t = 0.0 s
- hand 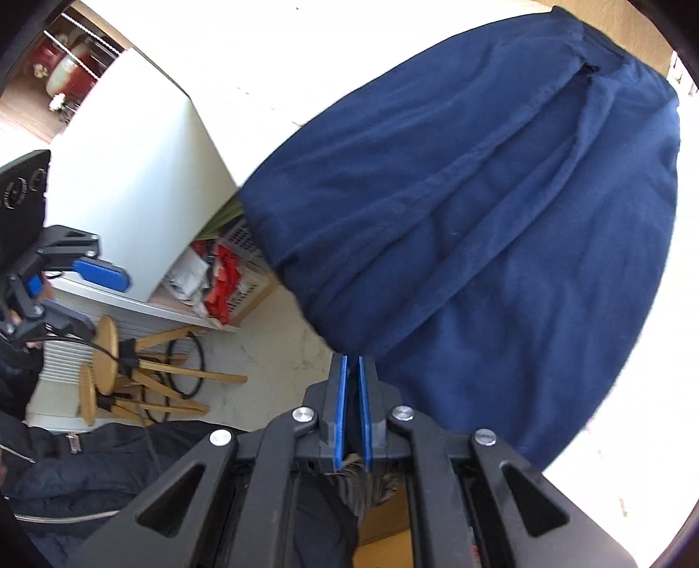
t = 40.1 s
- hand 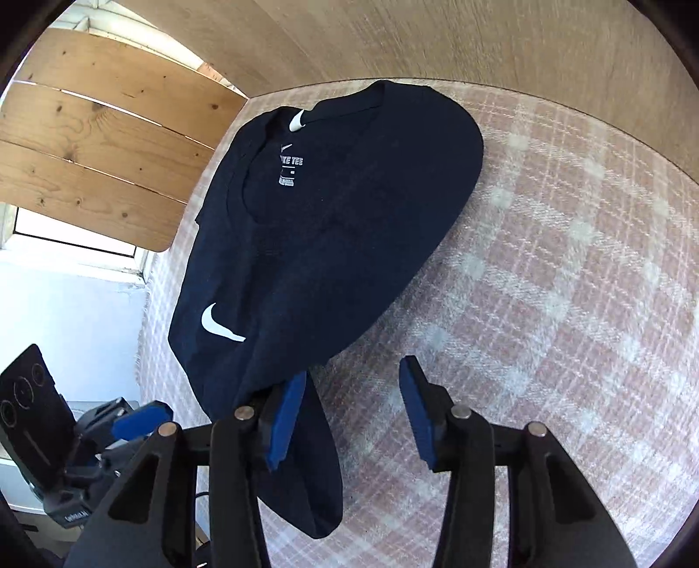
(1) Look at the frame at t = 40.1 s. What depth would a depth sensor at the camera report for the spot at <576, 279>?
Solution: Approximately 3.8 inches.
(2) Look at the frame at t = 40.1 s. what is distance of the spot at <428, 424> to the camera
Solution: The spot at <428, 424> sits about 2.9 inches away.
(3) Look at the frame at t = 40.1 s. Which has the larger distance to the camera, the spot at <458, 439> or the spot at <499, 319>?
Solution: The farther one is the spot at <499, 319>.
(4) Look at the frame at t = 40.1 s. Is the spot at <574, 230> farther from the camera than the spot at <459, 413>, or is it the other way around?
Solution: I'd go with the spot at <574, 230>.
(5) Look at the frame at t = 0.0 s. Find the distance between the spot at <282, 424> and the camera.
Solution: Somewhere near 2.6 inches.
